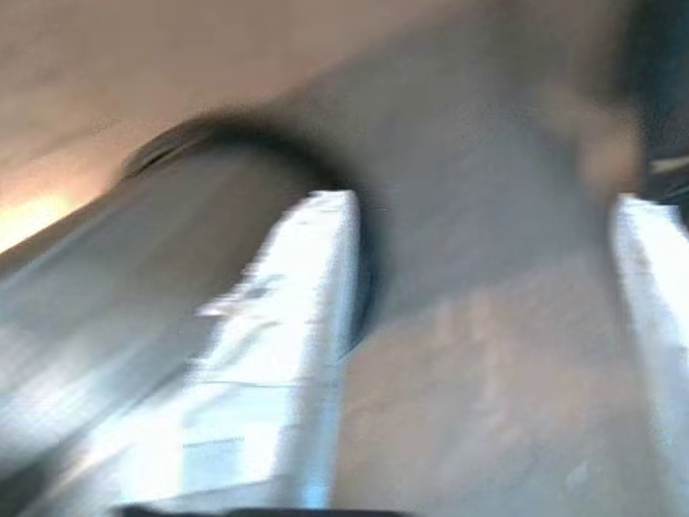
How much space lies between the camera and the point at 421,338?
54.6cm

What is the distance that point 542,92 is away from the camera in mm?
468

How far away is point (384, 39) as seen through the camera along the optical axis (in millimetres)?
463

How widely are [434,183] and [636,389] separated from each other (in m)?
0.26

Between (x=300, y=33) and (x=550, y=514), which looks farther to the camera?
(x=550, y=514)

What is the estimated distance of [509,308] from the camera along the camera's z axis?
1.711ft

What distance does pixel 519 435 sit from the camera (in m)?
0.56

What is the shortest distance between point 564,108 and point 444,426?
30.0 cm

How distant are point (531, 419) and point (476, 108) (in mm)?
282

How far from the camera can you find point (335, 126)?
0.49 m

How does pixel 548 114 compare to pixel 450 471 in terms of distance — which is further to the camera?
pixel 450 471

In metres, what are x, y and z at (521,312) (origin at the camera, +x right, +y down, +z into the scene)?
(0.151, 0.046, 0.520)

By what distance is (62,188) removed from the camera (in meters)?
0.54

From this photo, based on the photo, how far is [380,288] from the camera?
541 mm

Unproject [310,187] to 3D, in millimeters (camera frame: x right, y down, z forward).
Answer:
(-27, -58, 518)

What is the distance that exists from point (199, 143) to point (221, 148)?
0.054ft

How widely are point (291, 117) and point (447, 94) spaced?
0.12 metres

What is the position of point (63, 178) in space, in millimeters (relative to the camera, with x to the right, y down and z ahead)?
(-225, -65, 539)

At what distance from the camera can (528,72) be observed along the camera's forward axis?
18.04 inches

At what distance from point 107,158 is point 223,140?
95mm
